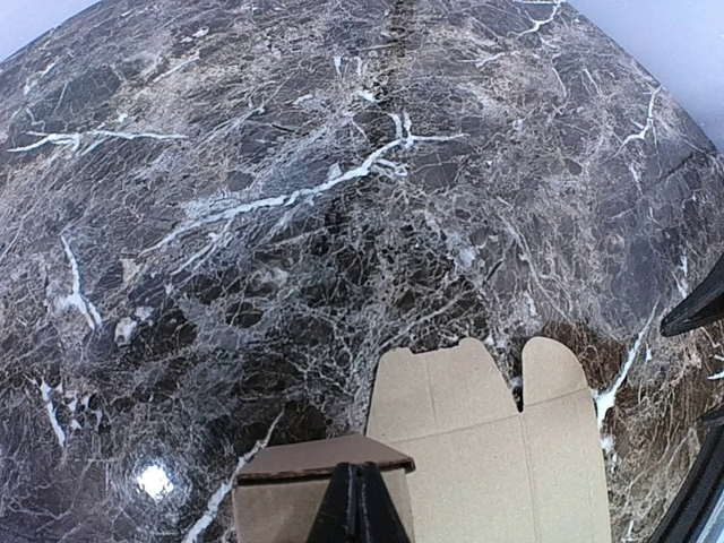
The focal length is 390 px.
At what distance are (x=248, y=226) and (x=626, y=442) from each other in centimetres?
27.7

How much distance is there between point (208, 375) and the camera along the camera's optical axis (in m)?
0.186

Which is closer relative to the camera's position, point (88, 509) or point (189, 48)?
point (88, 509)

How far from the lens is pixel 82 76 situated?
0.251 m

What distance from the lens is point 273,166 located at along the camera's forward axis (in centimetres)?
23.3

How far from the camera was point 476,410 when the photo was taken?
19.3 centimetres

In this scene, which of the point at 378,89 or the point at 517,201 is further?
the point at 378,89

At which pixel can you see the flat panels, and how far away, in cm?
(498, 453), 18.5 cm

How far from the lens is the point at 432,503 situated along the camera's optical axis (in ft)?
0.569

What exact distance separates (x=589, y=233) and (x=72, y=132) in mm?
393

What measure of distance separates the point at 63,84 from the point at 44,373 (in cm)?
24.8

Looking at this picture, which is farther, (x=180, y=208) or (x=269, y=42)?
(x=269, y=42)

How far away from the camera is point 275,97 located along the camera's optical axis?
25.4 cm

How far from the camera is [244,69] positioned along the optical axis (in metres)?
0.263

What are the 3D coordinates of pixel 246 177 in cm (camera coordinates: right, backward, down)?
(-6.6, -22.9, -5.9)

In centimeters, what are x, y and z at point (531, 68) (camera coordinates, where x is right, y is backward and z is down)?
(16.8, -30.4, -19.3)

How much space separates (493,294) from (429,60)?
20.3cm

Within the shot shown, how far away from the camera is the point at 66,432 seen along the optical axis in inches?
6.43
